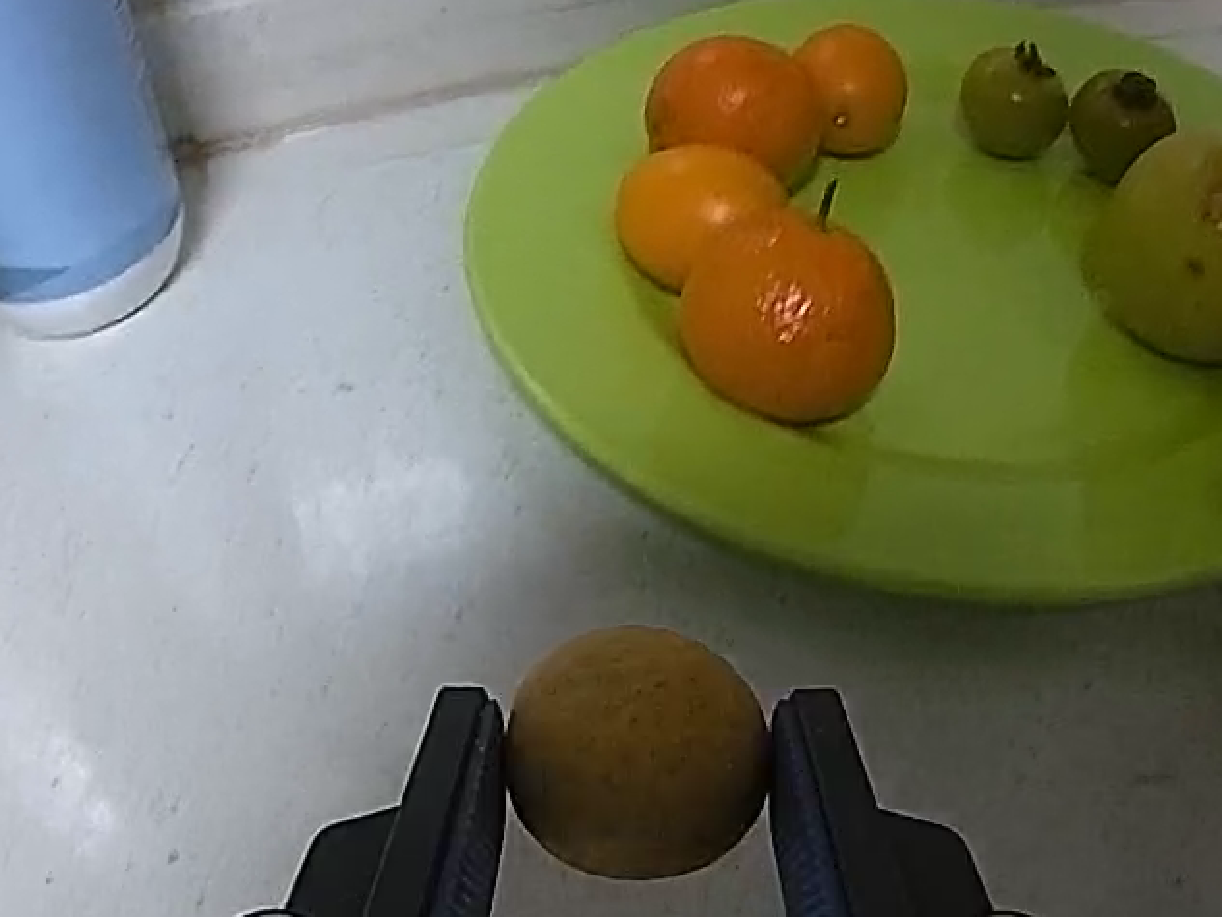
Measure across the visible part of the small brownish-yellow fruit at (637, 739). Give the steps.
True size ≈ 2.6 cm
Edges: (637, 628), (637, 881)
Size in pixels = 881 − 628 = 253 px
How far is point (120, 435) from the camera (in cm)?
24.5
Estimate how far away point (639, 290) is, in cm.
24.8
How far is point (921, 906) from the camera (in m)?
0.09
